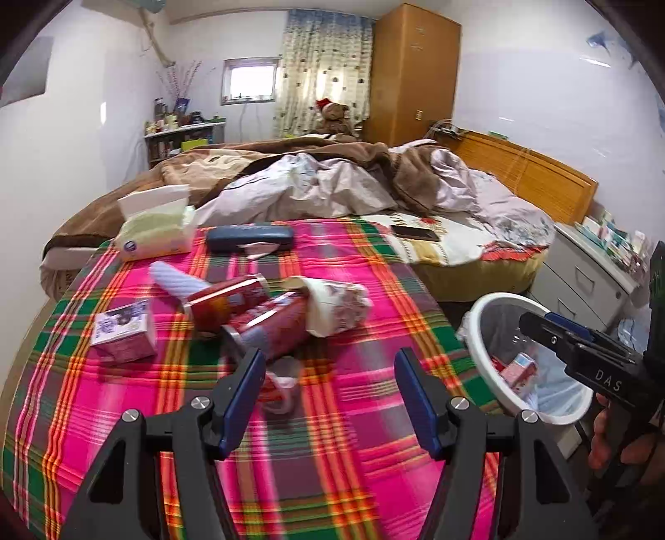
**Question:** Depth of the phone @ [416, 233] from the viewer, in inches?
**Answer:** ~30.2 in

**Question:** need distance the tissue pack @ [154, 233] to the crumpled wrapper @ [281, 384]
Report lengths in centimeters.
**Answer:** ~32.6 cm

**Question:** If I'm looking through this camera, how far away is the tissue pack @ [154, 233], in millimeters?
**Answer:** ~332 mm

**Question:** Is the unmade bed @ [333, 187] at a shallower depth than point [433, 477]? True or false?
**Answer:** false

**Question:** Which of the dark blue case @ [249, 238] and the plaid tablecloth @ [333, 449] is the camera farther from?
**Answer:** the dark blue case

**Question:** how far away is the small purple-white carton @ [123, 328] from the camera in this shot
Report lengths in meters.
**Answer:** ~0.193 m

